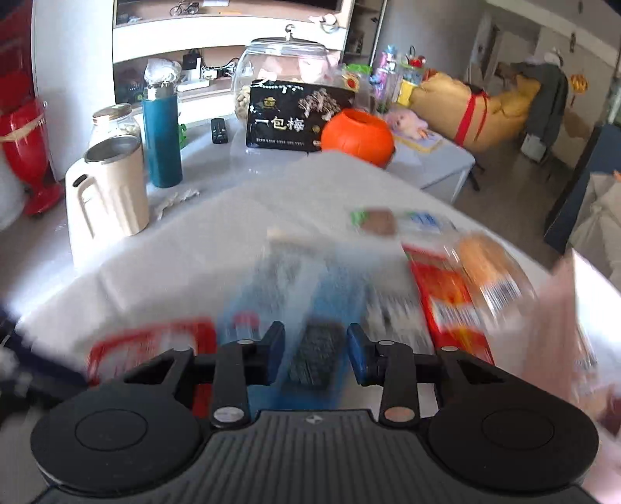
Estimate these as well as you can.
- Of the surface at x=104, y=189 and the surface at x=141, y=307, which one is farther from the camera? Reply in plain English.
- In this photo, of the surface at x=141, y=307 and the surface at x=104, y=189, the more distant one is the surface at x=104, y=189.
- Depth of the beige mug from the viewer? No need to be exact. Reply in plain English.
- The scene depth at the beige mug is 313 mm.
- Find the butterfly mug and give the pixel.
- There isn't a butterfly mug in this view.
- Locate a blurred blue pack with one point.
- x=311, y=295
- How far off is the surface at x=375, y=379 from whoever took this picture? No need to be exact. Reply in plain English.
- The range from the camera to the surface at x=375, y=379 is 90 mm.
